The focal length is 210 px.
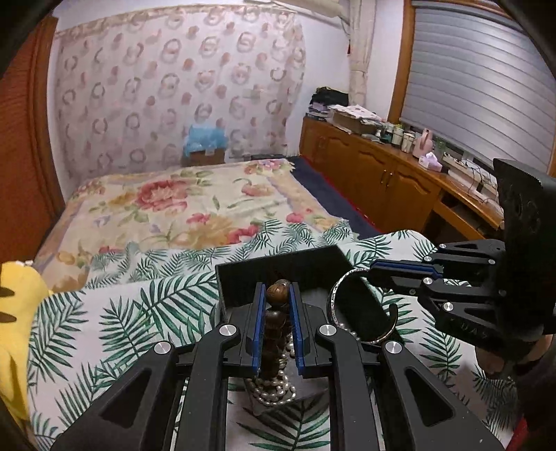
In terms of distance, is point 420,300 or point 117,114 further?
point 117,114

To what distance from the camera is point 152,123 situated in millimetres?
1383

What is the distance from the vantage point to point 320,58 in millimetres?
1544

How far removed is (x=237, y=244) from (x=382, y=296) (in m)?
0.52

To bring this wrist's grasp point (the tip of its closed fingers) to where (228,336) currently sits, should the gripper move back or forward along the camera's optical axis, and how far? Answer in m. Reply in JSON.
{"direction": "back", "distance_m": 0.056}

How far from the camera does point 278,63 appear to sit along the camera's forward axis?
1467 mm

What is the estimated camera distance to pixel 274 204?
3.061 feet

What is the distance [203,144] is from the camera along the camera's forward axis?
5.327 ft

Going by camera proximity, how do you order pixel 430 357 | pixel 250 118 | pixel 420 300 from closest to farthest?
pixel 420 300, pixel 430 357, pixel 250 118

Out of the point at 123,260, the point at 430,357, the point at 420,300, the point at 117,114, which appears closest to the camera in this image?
the point at 420,300

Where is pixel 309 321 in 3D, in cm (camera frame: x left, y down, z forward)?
(-1.4, 3.7, 8.7)

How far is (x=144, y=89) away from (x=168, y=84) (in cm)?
21.3

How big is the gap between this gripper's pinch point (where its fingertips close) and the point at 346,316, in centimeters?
12.0

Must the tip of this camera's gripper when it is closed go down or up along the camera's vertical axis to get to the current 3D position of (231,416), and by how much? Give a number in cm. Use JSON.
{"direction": "down", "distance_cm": 11.4}

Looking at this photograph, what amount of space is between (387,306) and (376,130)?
166.7 cm

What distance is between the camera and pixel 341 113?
1.46 meters

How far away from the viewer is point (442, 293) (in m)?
0.10

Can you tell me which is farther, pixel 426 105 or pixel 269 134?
pixel 269 134

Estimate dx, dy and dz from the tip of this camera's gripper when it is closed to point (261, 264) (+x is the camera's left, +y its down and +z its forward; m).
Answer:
(0.015, -0.008, 0.066)

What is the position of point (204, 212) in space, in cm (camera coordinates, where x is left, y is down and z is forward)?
(29.3, -9.6, 82.6)

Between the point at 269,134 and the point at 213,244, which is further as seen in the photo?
the point at 269,134

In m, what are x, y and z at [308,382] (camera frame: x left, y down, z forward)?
(-0.027, 0.130, 0.155)

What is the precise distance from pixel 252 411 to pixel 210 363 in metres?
0.13

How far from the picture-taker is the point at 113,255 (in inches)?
21.76

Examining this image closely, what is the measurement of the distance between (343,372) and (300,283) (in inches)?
6.68

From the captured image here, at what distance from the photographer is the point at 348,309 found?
0.682ft

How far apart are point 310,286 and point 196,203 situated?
0.77m
